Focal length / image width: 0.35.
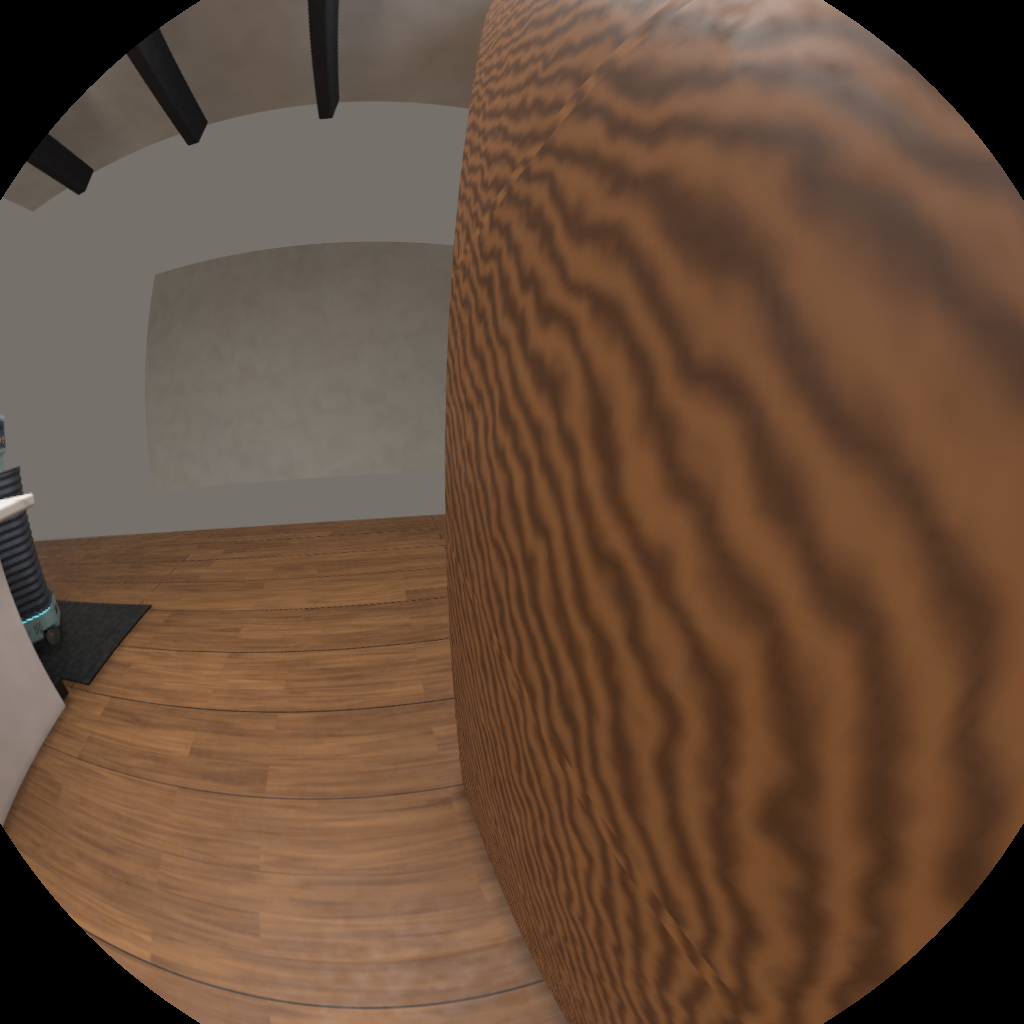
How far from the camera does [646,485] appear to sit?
147 millimetres

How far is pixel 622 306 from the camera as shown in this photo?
14.7cm

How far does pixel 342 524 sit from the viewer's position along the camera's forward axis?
10.777ft

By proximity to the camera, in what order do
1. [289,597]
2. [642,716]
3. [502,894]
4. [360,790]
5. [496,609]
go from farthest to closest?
[289,597], [360,790], [502,894], [496,609], [642,716]

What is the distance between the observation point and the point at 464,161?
448mm

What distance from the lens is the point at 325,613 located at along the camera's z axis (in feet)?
5.99

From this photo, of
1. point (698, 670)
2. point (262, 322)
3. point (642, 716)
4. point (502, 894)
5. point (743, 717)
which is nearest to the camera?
point (743, 717)

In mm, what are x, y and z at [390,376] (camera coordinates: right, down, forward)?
(-1974, -2201, 5363)

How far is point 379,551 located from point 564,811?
8.944 ft

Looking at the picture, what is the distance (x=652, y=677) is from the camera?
0.14 meters

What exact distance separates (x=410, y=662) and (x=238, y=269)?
668.3 cm

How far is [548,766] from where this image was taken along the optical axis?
0.26 meters

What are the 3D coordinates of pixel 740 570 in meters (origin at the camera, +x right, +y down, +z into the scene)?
(0.075, 0.019, 0.102)

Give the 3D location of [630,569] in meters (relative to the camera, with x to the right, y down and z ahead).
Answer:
(0.055, 0.027, 0.161)

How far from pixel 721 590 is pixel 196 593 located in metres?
2.82

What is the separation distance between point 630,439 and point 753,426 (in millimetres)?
66

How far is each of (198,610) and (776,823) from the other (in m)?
2.60

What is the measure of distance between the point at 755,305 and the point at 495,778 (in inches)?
24.79

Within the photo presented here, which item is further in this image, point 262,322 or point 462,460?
point 262,322

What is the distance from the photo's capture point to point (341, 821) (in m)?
0.72

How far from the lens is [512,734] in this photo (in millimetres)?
358

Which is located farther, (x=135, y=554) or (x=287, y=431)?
(x=287, y=431)

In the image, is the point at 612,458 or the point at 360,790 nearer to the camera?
the point at 612,458
